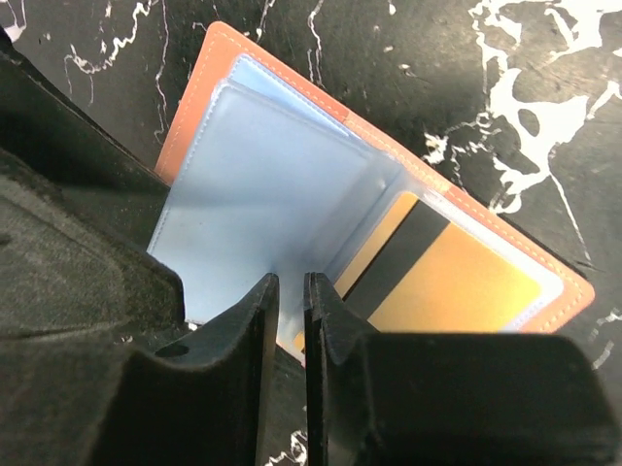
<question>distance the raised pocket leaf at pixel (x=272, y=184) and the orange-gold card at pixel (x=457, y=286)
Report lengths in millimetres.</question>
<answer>75 mm</answer>
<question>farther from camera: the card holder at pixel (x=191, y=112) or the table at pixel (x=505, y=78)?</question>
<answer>the card holder</answer>
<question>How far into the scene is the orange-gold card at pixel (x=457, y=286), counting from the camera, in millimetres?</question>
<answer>131 mm</answer>
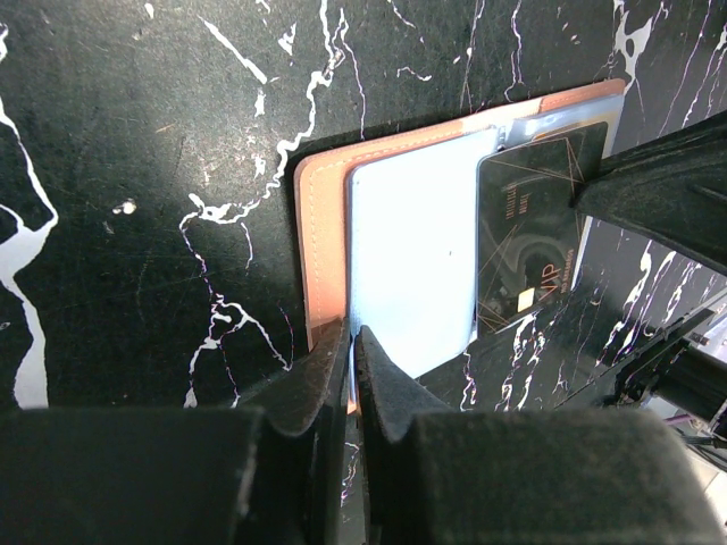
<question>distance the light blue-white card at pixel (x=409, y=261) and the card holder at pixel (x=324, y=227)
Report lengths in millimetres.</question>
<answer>37 mm</answer>
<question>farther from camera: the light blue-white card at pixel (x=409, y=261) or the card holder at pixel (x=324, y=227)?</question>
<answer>the light blue-white card</answer>
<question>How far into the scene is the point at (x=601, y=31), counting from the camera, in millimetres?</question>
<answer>166 mm</answer>
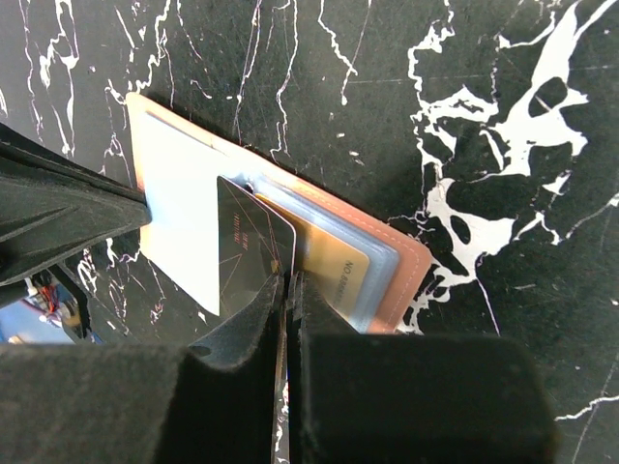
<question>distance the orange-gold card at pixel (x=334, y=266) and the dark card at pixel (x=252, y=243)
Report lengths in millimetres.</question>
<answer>39 mm</answer>
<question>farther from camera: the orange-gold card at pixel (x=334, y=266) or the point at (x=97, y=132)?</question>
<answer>the point at (x=97, y=132)</answer>
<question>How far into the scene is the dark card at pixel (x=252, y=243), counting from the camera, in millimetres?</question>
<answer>161 mm</answer>
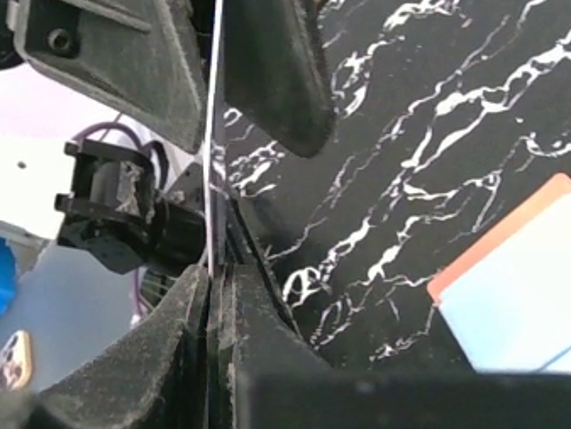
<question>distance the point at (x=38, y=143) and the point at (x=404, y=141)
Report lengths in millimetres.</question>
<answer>268 mm</answer>
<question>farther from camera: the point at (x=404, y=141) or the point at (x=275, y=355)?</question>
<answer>the point at (x=404, y=141)</answer>
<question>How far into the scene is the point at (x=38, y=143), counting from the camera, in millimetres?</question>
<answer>487 mm</answer>
